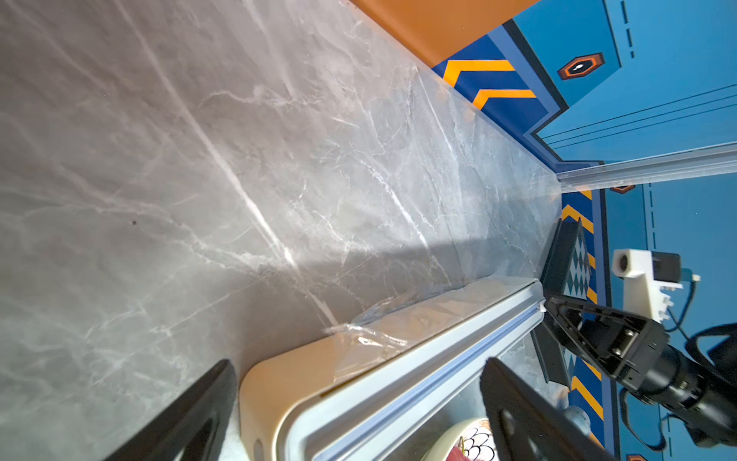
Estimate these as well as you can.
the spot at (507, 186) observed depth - 0.43 meters
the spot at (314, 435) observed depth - 0.12 meters
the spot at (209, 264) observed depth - 0.15 meters
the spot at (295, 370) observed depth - 0.15 meters
